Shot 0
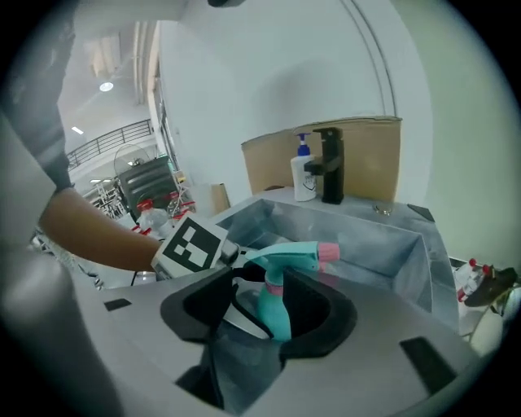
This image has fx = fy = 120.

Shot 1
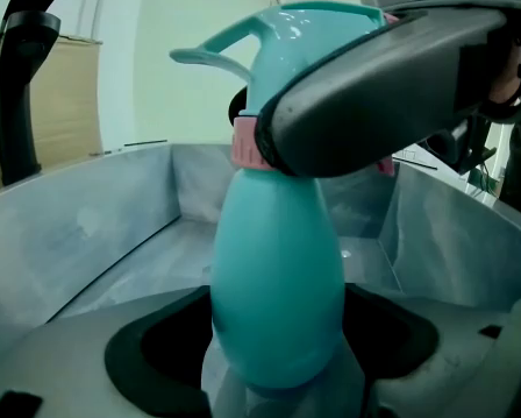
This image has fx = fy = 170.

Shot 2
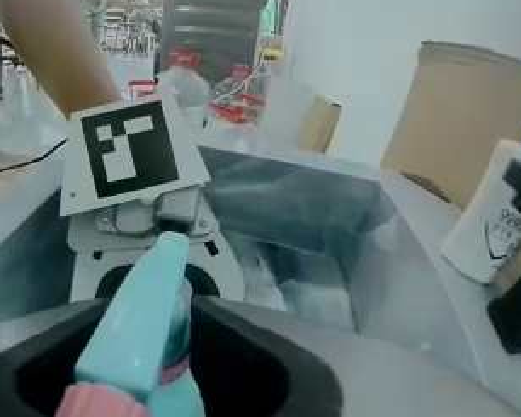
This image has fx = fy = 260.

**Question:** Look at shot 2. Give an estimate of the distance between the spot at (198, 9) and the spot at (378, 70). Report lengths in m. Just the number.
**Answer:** 0.90

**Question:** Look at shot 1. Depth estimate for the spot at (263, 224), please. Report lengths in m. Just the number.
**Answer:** 0.06

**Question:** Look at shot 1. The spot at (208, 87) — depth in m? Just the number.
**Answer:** 0.52

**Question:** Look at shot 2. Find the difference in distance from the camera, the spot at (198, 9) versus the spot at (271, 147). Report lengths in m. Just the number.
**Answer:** 0.65

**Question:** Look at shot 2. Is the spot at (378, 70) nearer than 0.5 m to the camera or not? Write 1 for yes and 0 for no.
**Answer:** 0

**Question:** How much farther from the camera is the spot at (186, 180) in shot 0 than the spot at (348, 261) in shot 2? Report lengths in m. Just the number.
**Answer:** 1.46

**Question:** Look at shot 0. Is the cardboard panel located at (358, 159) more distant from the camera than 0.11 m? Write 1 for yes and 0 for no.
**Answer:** 1

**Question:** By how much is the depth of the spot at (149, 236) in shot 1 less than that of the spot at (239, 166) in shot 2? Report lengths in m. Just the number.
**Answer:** 0.08

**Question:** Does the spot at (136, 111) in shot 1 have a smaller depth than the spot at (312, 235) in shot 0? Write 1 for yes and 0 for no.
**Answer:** 0

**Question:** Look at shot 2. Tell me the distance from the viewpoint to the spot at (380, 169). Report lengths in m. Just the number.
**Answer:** 0.40

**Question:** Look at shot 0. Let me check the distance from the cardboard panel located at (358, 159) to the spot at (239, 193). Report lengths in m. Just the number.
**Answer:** 0.72

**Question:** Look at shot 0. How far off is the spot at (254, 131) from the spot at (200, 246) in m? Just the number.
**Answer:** 0.55

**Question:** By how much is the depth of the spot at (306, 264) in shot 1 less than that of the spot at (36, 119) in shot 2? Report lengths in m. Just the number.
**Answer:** 1.33

